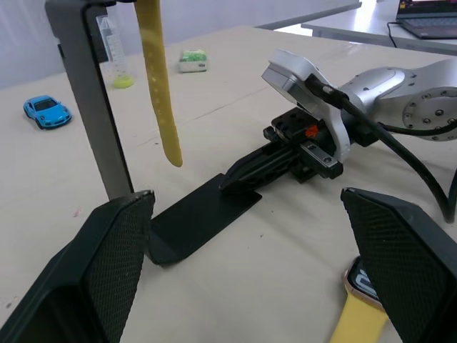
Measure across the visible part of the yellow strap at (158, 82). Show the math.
Physical size ≈ 1.1 cm
Opposite edges: (148, 84), (167, 82)
Size in the image = sqrt((167 - 148)^2 + (84 - 82)^2) = 19 px
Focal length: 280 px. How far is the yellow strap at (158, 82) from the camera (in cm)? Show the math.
Distance from the camera = focal length * physical size / size in the image = 280 * 1.1 / 19 = 16.2 cm
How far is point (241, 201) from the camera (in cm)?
25.9
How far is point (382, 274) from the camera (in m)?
0.079
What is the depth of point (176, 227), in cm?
23.8
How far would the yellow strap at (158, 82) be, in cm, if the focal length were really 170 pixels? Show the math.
Distance from the camera = focal length * physical size / size in the image = 170 * 1.1 / 19 = 9.8 cm
